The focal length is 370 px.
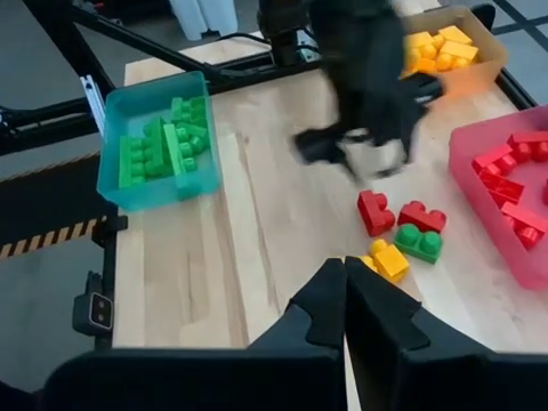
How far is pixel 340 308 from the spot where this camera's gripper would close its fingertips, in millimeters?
37

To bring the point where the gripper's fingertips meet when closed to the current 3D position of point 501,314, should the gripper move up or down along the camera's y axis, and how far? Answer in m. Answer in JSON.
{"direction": "down", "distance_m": 0.119}

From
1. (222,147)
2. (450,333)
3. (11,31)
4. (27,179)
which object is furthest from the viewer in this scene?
(11,31)

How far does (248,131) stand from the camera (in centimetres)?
70.3

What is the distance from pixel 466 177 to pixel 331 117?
27.2 centimetres

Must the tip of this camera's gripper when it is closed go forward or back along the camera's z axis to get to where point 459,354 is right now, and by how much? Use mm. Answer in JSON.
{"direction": "back", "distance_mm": 54}

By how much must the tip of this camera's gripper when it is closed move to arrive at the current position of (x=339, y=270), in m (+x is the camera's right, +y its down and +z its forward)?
(-0.005, -0.003, -0.014)

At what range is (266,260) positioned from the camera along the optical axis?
546 millimetres

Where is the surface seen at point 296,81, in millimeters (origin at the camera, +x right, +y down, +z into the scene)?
(47, -254, 759)

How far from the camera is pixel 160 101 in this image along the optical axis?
2.446 ft

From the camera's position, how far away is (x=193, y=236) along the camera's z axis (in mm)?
595

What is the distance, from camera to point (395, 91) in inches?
13.24

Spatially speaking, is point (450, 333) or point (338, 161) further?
point (338, 161)

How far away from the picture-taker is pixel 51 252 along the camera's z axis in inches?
67.54

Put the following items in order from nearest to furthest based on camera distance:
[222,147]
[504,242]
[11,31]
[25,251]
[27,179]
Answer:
[504,242] → [222,147] → [25,251] → [27,179] → [11,31]

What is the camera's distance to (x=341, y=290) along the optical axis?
0.262 ft

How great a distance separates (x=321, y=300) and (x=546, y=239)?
0.55 metres

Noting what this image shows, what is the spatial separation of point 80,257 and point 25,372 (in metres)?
0.46

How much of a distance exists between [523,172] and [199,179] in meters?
0.51

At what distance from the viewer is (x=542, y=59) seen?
179.1cm

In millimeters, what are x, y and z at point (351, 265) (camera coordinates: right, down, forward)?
(21, 16, 97)

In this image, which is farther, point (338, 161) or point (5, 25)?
point (5, 25)

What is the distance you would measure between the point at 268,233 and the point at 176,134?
0.803 feet

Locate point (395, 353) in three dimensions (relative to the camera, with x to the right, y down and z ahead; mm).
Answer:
(20, 25, 59)

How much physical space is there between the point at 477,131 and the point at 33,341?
5.490 ft

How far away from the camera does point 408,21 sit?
0.69 meters

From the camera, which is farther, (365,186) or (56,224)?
(56,224)
